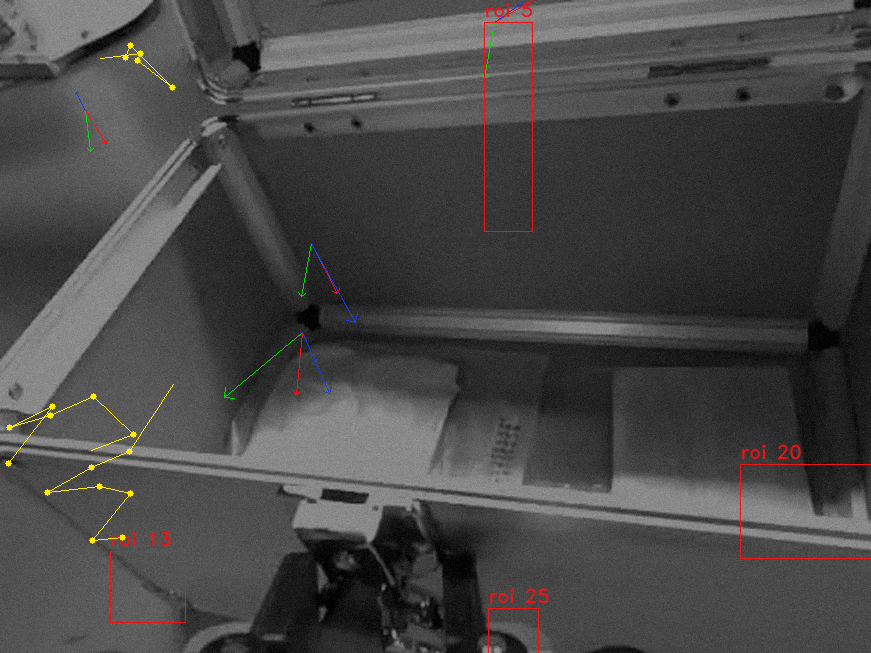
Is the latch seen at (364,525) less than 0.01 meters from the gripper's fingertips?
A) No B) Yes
A
